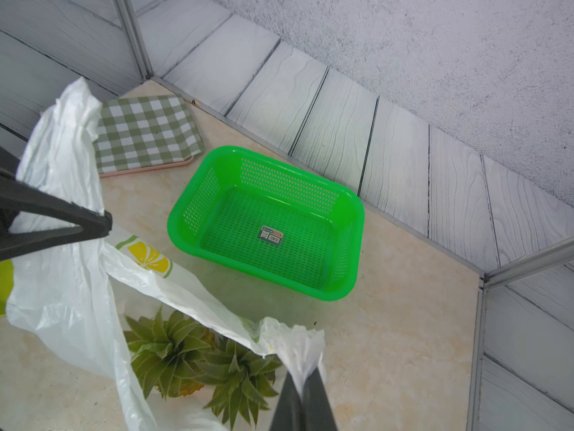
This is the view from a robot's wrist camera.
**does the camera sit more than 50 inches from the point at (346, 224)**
no

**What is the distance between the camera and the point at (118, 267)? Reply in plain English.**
It's 7.9 inches away.

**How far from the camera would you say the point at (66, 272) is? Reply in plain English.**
Approximately 7.3 inches.

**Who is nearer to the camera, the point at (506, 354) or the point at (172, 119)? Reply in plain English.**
The point at (506, 354), by the look of it.

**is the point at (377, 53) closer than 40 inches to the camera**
yes

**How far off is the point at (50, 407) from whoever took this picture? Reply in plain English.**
Roughly 14.9 inches from the viewpoint.

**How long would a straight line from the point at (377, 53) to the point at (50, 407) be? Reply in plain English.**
Estimated: 31.0 inches.

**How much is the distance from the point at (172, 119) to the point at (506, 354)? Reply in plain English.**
About 38.8 inches apart.

